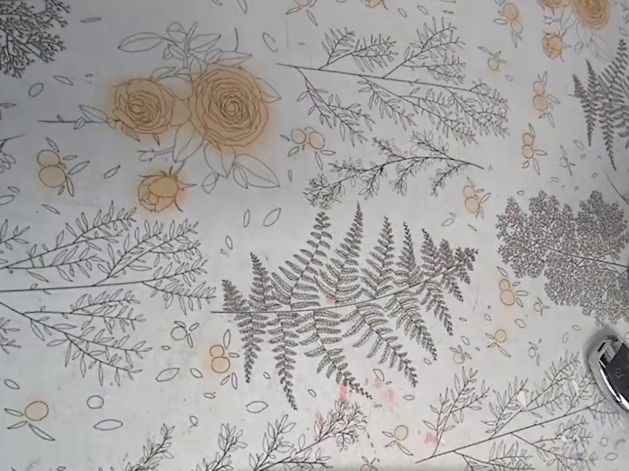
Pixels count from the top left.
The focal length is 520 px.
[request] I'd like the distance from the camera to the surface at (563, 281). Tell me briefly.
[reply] 13.3 inches from the camera.
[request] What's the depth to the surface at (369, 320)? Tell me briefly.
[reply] Somewhere near 11.3 inches.
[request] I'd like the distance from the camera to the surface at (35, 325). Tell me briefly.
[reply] About 9.4 inches.
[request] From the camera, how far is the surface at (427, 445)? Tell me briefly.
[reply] 11.2 inches, roughly.
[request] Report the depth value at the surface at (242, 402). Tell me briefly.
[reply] Maybe 10.2 inches.
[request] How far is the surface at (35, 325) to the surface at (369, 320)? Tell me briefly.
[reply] Around 6.3 inches.
